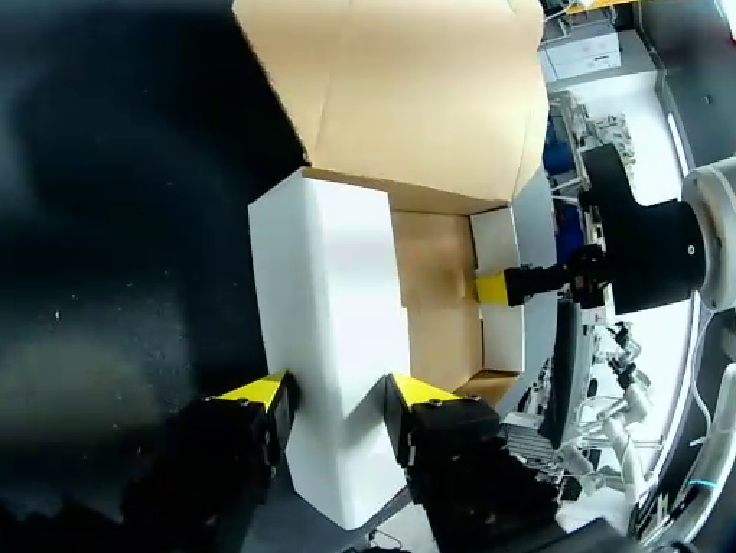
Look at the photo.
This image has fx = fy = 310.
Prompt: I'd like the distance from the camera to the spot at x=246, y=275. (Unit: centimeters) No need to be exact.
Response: Approx. 11 cm

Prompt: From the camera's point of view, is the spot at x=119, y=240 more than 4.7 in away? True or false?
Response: False

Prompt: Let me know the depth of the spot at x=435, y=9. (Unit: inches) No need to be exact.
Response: Approx. 3 in

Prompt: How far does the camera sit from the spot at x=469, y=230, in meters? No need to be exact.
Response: Approx. 0.24 m

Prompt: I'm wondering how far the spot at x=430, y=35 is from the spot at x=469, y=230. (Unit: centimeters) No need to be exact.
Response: Approx. 17 cm

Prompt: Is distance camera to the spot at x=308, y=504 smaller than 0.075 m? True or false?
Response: False

